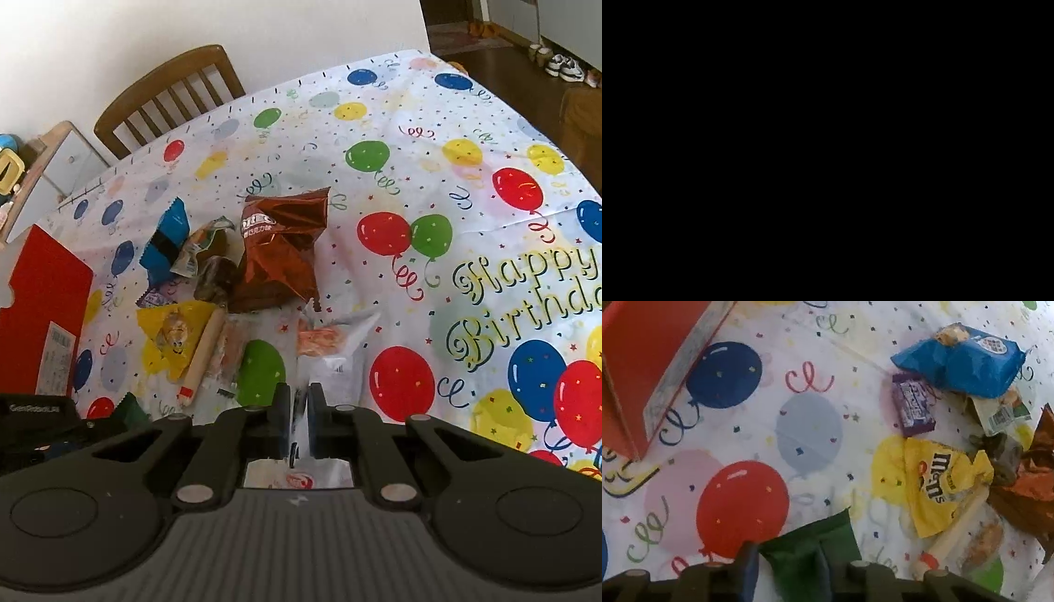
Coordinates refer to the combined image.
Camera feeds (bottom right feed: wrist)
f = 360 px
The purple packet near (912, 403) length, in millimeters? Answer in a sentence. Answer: It comes to about 39 millimeters.
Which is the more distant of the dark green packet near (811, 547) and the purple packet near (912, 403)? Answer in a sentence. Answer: The purple packet is further.
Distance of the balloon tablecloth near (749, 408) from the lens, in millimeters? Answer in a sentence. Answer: I'd estimate 187 millimeters.
